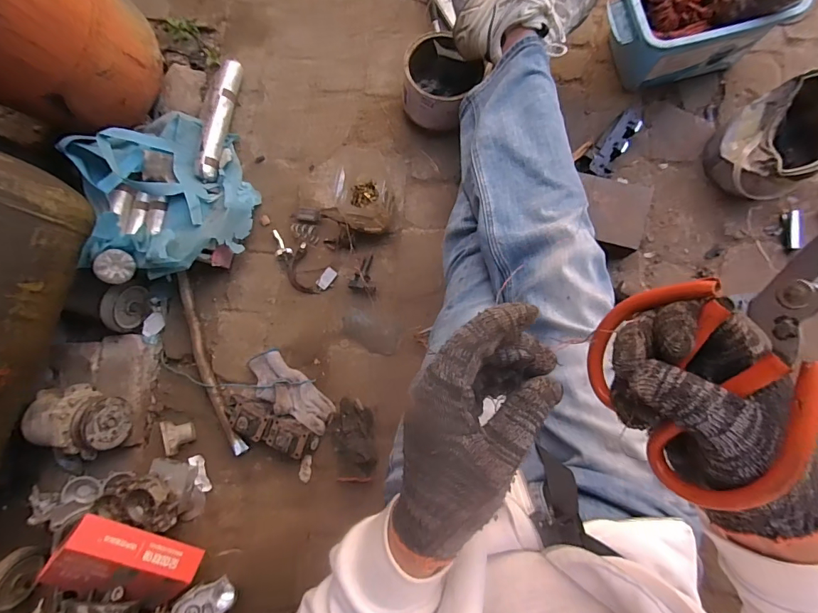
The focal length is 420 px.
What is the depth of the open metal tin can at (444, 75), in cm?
80.9
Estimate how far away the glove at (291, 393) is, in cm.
86.7
